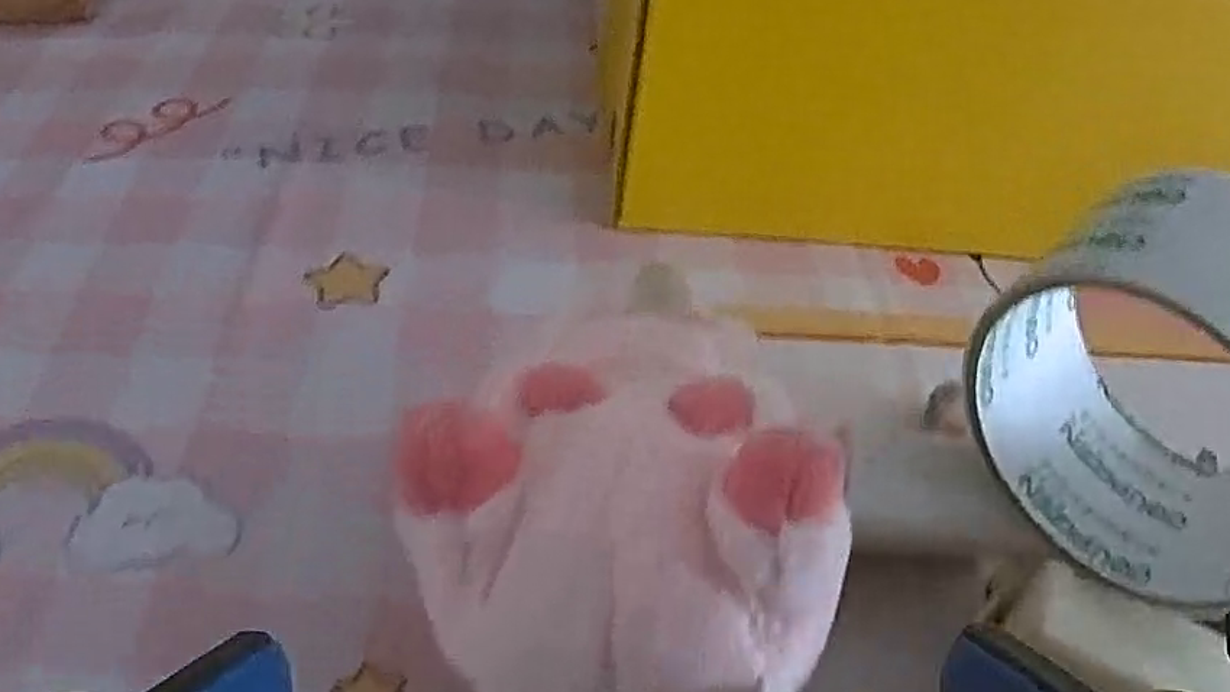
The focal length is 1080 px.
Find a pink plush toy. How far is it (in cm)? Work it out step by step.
Position in the image: (624, 533)
Opposite edges: (471, 685), (842, 460)
Span in the image = √((842 - 471)² + (685 - 460)²) = 434 px
Actual span ≈ 8.0 cm
Distance from the camera = focal length × actual span / span in the image = 1080 × 8.0 / 434 = 19.9 cm
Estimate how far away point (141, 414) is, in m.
0.27
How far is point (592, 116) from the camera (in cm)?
41.2
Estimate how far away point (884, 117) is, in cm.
33.4
